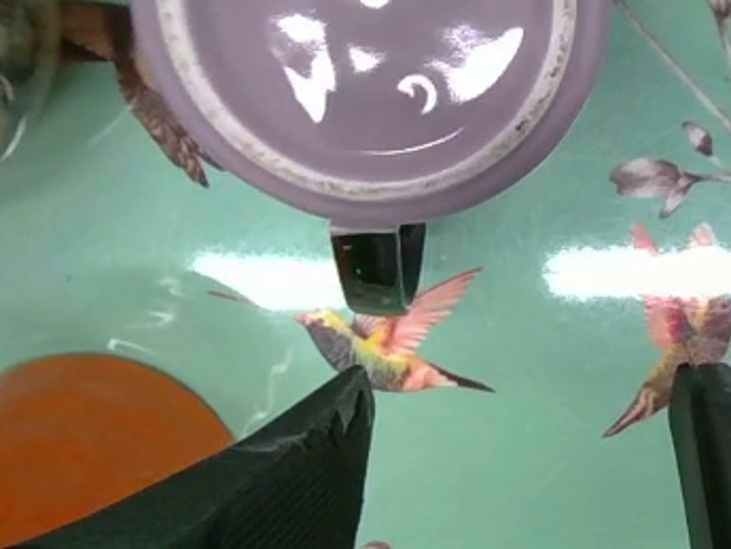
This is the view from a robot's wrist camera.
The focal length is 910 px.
[INFO] depth of pixel (611, 446): 27.6 centimeters.
[INFO] pixel (581, 335) depth estimate: 26.4 centimeters.
[INFO] pixel (486, 397)/pixel (717, 418) closer to camera: Pixel (717, 418).
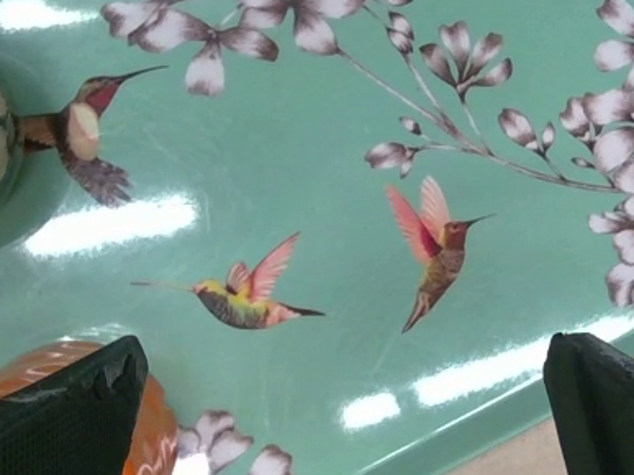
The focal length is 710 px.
[INFO] depth of pixel (86, 413): 12.5 centimeters.
[INFO] pixel (444, 474) depth estimate: 31.8 centimeters.
[INFO] pixel (4, 467)/pixel (261, 300) closer to camera: Pixel (4, 467).
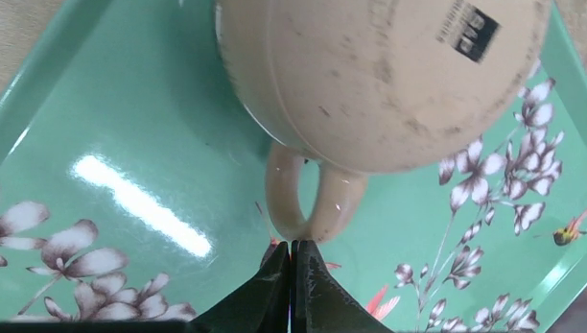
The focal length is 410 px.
[INFO] depth of pixel (473, 159): 25.0 centimeters.
[INFO] pixel (448, 260) depth estimate: 28.5 centimeters.
[INFO] pixel (157, 48)/pixel (564, 246) closer to camera: Pixel (157, 48).
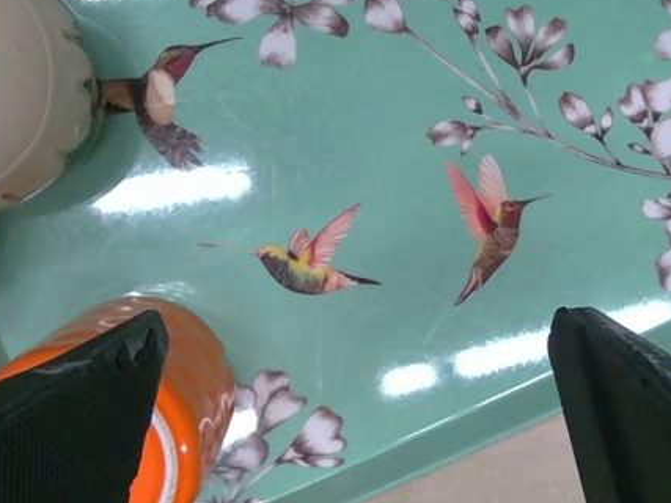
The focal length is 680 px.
[INFO] depth of pixel (418, 285): 32.3 centimeters.
[INFO] pixel (415, 297) depth estimate: 32.3 centimeters.
[INFO] pixel (630, 448)/pixel (418, 234) closer to camera: Pixel (630, 448).
